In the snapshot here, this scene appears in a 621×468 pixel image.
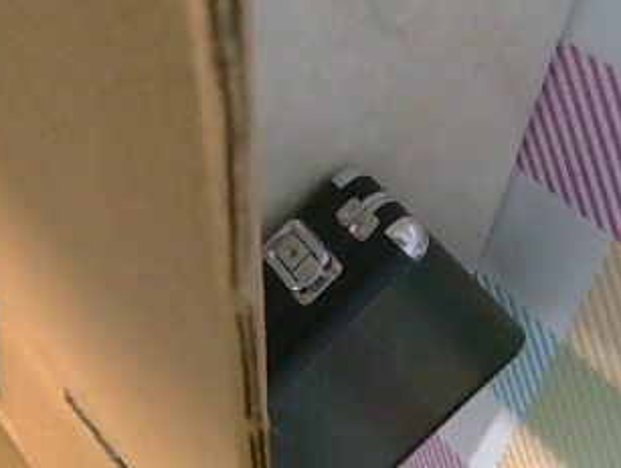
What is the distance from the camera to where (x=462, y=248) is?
0.538 metres

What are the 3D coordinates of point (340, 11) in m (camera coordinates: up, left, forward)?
(0.095, -0.013, 0.345)

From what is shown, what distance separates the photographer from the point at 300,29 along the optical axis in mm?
338

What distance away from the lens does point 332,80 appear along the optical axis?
0.368 metres

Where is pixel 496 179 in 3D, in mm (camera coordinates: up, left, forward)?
(34, -116, 508)

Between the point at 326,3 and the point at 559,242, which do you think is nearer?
the point at 326,3

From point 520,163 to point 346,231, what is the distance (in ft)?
0.578

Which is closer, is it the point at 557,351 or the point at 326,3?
the point at 326,3

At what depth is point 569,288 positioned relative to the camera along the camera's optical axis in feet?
1.663

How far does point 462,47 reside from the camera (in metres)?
0.408

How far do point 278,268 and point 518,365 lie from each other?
254 millimetres

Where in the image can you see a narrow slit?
(100, 440)

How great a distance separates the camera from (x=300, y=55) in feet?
1.140

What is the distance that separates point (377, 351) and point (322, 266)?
0.206 feet

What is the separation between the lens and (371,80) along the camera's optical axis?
383mm

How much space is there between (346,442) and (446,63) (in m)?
0.218

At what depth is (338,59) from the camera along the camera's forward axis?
363mm
